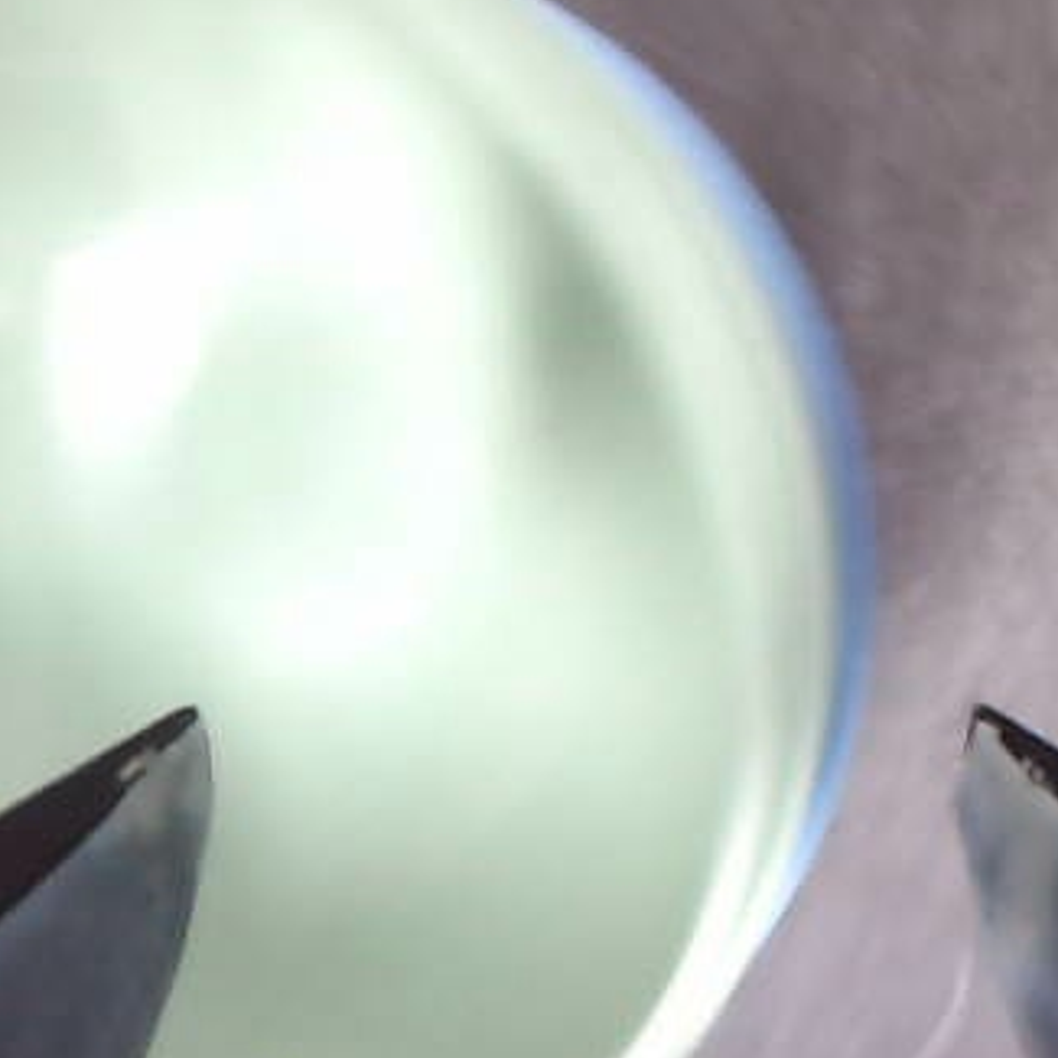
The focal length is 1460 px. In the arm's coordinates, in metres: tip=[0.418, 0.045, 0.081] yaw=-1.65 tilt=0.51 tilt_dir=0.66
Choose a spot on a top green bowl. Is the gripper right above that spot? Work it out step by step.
Top green bowl: pixel (177, 506)
Going straight down, the gripper lands at: (688, 695)
Error right in the image ≈ -0.076 m
Error up in the image ≈ 0.019 m
Image right, in the arm's axes = (cos(yaw), sin(yaw)) = (cos(-1.65), sin(-1.65)) = (-0.079, -0.997)
Image up, in the arm's axes = (-sin(yaw), cos(yaw)) = (0.997, -0.079)
Move = error right * image right + error up * image up = -0.076 * (-0.079, -0.997) + 0.019 * (0.997, -0.079) = (0.025, 0.074) m
Target = tip + move = (0.418, 0.045) + (0.025, 0.074) = (0.443, 0.119) m
Distance to move = sqrt(0.025^2 + 0.074^2) = 0.078 m
Lined up (within 0.02 m)? 0.078 >= 0.02, so no
